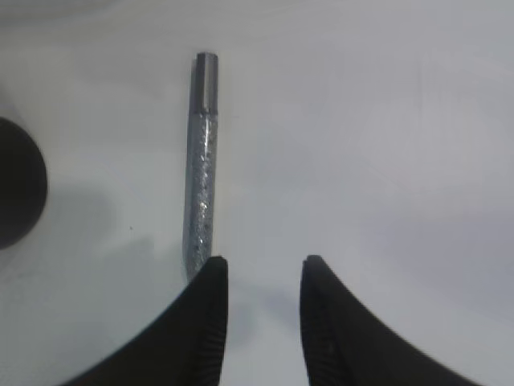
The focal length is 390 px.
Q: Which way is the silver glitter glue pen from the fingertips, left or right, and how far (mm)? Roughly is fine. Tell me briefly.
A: For the silver glitter glue pen: 34mm left.
